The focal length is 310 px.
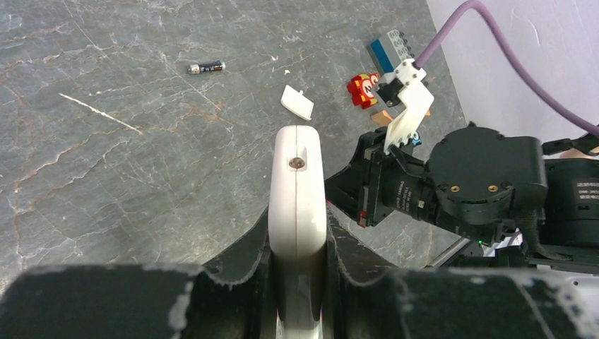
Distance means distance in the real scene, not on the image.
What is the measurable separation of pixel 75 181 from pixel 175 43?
0.176m

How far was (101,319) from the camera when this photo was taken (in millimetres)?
31

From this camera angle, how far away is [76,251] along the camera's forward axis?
0.804 ft

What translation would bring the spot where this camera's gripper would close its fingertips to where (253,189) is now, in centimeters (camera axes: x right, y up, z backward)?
(-5.6, -0.4, -20.4)

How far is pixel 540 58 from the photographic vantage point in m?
0.652

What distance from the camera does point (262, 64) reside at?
15.65 inches

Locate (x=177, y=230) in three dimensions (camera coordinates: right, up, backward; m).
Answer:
(-0.123, -0.059, -0.294)

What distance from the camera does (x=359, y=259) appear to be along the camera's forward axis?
81 mm

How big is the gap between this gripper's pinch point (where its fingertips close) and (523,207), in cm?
16.9

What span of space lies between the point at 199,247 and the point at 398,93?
242mm

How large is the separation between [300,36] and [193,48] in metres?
0.172

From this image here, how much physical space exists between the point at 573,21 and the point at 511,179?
65.6 cm

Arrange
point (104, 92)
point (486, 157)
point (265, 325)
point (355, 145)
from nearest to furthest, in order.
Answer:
1. point (265, 325)
2. point (486, 157)
3. point (104, 92)
4. point (355, 145)

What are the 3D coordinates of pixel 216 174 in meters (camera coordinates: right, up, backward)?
(-0.095, -0.006, -0.329)

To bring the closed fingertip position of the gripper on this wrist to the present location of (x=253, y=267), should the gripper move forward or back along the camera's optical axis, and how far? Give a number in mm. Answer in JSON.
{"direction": "back", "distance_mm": 74}

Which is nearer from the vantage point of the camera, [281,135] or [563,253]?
[281,135]

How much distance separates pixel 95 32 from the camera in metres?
0.287

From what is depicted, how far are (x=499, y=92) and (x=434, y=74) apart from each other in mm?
178

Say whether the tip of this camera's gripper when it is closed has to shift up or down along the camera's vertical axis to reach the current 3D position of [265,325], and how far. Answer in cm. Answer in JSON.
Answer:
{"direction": "down", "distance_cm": 2.0}

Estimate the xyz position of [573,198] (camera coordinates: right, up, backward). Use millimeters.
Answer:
(199, -22, -222)

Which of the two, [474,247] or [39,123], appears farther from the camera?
[474,247]

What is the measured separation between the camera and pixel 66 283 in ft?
0.110

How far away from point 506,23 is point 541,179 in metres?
0.678

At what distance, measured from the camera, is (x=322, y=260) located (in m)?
0.095

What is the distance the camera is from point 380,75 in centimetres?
55.2

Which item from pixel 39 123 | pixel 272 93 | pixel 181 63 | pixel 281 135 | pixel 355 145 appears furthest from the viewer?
pixel 355 145

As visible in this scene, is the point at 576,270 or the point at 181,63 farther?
the point at 181,63
